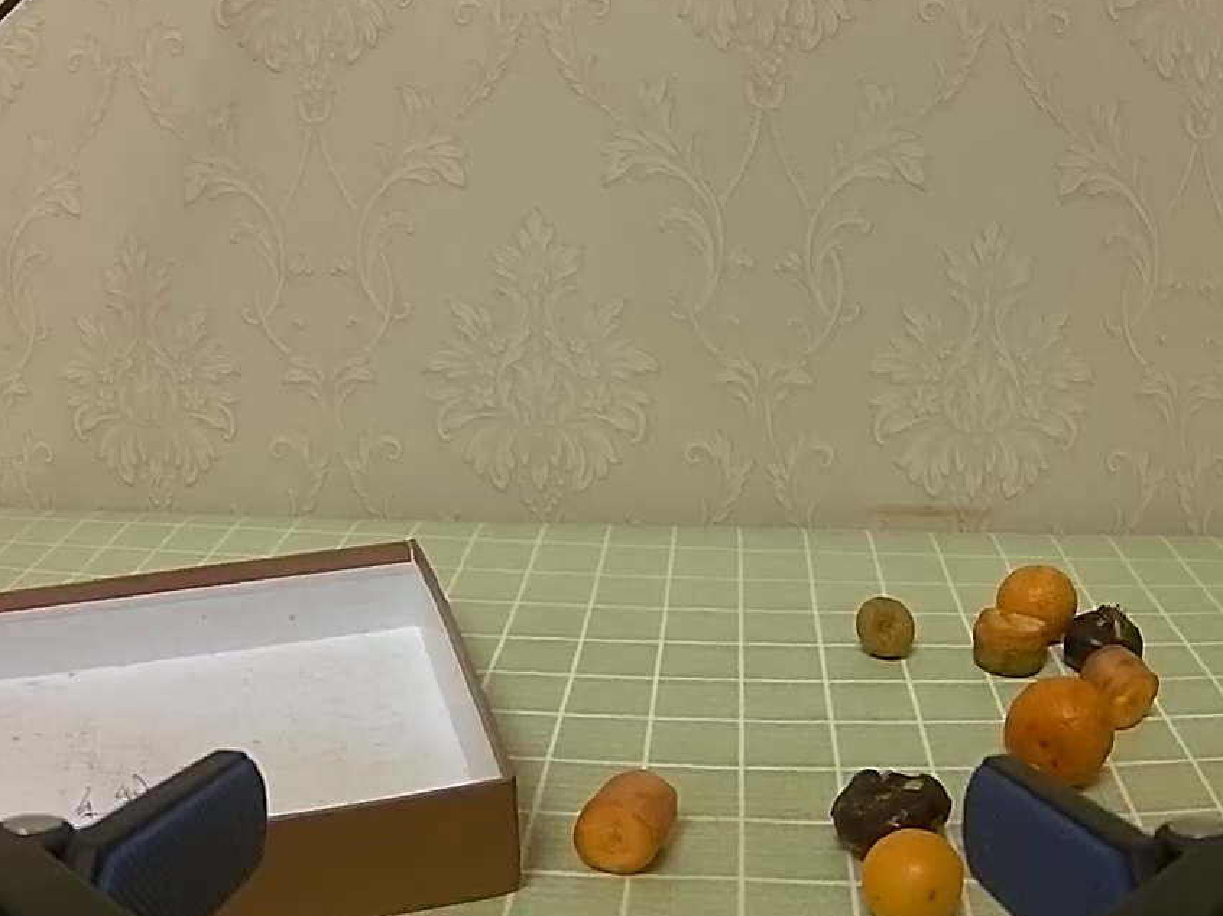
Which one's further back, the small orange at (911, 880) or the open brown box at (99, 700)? The open brown box, it's more distant.
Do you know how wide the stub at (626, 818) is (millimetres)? Maybe 31 mm.
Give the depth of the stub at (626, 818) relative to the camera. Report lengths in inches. Depth: 13.7 in.
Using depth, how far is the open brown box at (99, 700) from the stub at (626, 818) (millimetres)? I'd say 263 mm.
